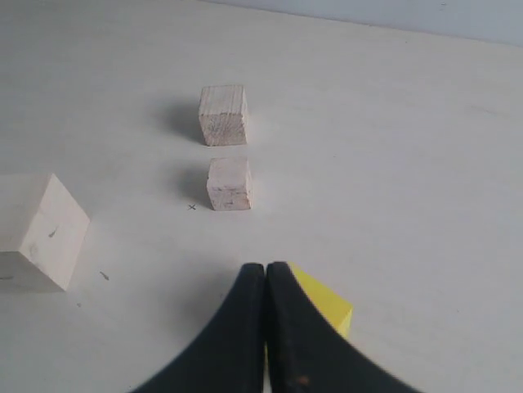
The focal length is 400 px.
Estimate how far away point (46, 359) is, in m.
0.346
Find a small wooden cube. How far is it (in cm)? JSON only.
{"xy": [222, 114], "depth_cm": 43.8}
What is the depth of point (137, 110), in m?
0.531
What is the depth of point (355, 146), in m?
0.452
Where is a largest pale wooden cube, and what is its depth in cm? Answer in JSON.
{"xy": [44, 224], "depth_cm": 35.3}
